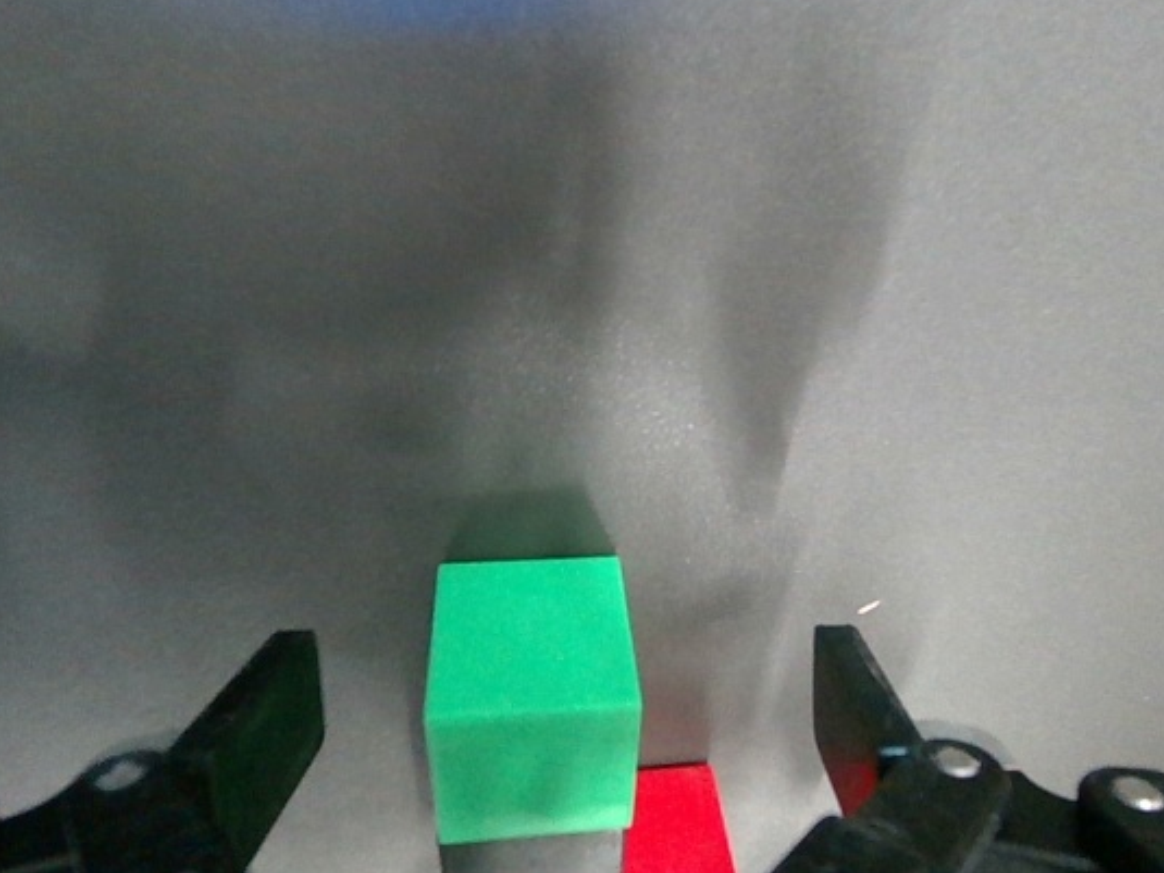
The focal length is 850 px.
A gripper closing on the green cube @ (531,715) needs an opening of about 3.3 centimeters.
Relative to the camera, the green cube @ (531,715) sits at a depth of 12.9 centimeters.
